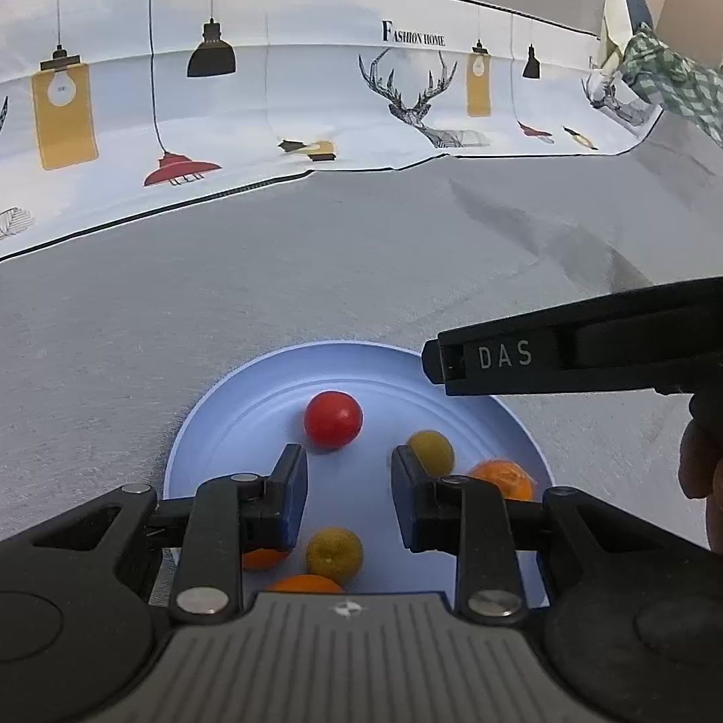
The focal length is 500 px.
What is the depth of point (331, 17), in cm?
52.6
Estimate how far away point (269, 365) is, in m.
0.279
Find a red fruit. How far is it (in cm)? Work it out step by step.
Position in the image: (333, 419)
Edge pixels: (303, 420), (363, 420)
Span in the image = 363 − 303 = 60 px
True span ≈ 3.2 cm
Depth = focal length × true span / span in the image = 500 × 3.2 / 60 = 26.7 cm
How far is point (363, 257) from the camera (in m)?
0.408
